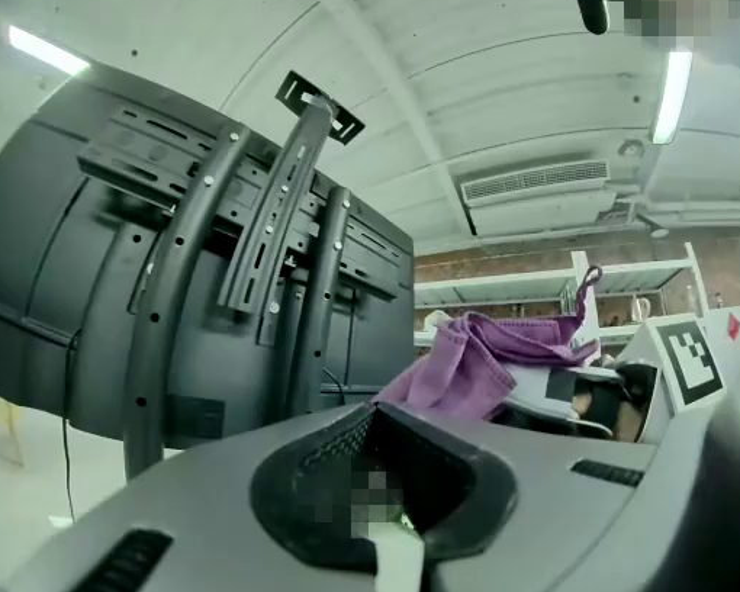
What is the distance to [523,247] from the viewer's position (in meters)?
2.037

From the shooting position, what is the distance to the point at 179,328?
0.833 feet

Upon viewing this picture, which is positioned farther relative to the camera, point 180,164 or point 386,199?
point 386,199

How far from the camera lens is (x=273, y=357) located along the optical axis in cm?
34.7

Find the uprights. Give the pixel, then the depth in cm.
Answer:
[173, 280], 19.9 cm

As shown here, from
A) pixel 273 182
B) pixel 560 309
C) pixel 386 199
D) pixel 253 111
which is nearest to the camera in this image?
pixel 273 182

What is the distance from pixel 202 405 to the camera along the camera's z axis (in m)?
0.251

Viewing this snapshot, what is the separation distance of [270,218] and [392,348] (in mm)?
454

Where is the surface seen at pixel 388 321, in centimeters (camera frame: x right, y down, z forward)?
(5.2, 7.3, 62.4)

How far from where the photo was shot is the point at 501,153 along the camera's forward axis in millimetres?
1388

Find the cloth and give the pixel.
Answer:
(483,369)

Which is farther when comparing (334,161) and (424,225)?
(424,225)

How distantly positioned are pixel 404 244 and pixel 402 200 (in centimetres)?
172.6

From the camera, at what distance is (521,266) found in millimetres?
2004

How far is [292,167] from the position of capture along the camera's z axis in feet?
1.230

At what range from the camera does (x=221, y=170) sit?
9.74 inches

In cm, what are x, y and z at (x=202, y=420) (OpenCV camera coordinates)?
(-24.3, 17.9, 24.5)

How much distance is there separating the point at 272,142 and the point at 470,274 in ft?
7.480

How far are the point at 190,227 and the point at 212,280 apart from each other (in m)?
0.111
